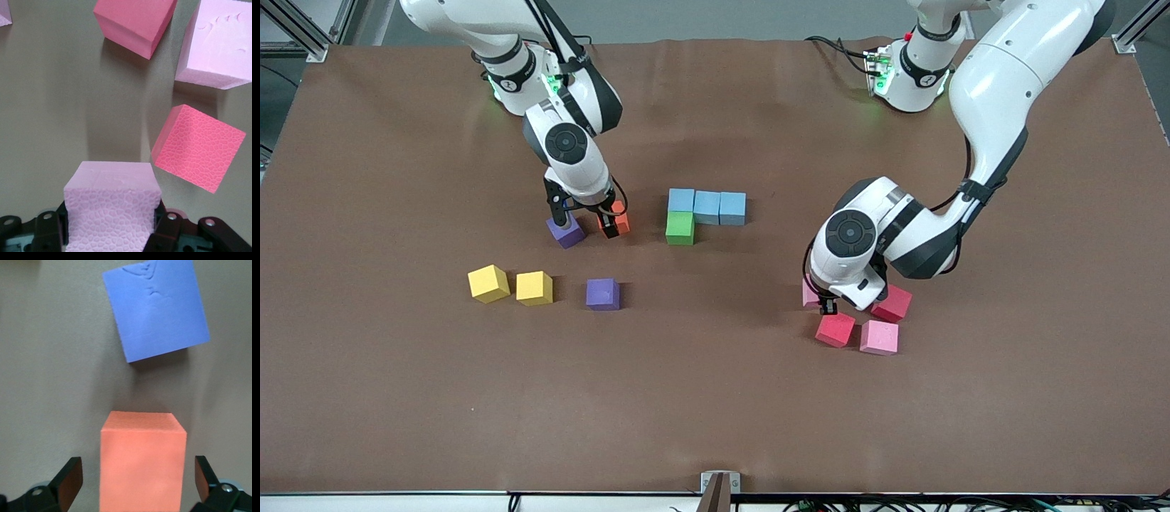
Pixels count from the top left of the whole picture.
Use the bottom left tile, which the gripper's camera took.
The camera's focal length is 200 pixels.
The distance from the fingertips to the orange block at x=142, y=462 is 0.8 in.
